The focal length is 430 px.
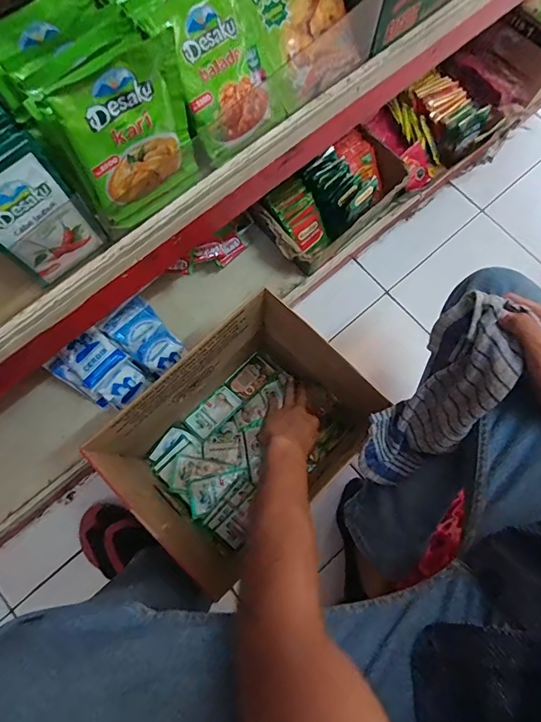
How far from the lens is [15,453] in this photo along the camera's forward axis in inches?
29.58

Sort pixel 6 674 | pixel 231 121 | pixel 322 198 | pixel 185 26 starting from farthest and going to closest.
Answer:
pixel 322 198, pixel 231 121, pixel 185 26, pixel 6 674

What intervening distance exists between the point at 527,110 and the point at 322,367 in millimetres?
751

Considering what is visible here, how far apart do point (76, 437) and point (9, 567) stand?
26.0 centimetres

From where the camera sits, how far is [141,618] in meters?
0.322

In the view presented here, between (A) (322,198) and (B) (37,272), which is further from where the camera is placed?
(A) (322,198)

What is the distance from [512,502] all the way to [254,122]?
434mm

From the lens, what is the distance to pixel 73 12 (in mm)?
282

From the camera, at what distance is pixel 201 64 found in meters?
0.328

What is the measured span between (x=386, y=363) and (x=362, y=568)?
47.7 cm

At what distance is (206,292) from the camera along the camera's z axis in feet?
2.689

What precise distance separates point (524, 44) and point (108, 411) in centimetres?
104.1

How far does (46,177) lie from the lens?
27.7 cm

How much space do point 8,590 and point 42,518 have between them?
0.119 meters

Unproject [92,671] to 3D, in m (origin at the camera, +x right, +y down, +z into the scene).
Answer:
(-0.115, 0.200, 0.274)

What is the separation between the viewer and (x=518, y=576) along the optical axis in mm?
369

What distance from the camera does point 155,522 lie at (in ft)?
1.725

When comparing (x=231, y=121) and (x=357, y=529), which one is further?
(x=357, y=529)

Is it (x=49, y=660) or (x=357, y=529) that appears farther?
(x=357, y=529)

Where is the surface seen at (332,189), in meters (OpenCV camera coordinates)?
(0.111, -0.306, 0.760)

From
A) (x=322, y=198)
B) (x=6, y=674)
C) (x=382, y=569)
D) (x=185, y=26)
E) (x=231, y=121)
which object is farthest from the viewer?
(x=322, y=198)

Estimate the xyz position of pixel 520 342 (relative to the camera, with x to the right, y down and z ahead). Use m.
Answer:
(0.246, -0.019, 0.418)

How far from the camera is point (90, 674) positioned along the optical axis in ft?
0.890
